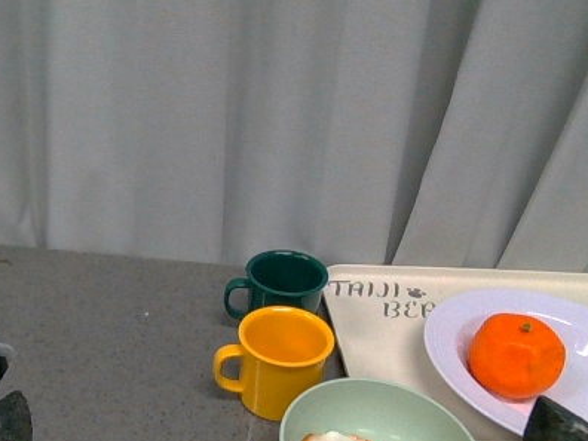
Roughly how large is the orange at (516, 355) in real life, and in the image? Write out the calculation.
Physical size ≈ 7.5 cm
Opposite edges: (492, 392), (540, 321)
Size in the image = √((540 − 492)² + (392 − 321)²) = 86 px
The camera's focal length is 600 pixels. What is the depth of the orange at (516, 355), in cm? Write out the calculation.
Distance from the camera = focal length × physical size ÷ size in the image = 600 × 7.5 ÷ 86 = 52.3 cm
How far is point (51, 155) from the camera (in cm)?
64.3
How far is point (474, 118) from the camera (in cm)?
57.4
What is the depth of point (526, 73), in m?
0.558
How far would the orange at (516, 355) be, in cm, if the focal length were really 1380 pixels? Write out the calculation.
Distance from the camera = focal length × physical size ÷ size in the image = 1380 × 7.5 ÷ 86 = 120.3 cm
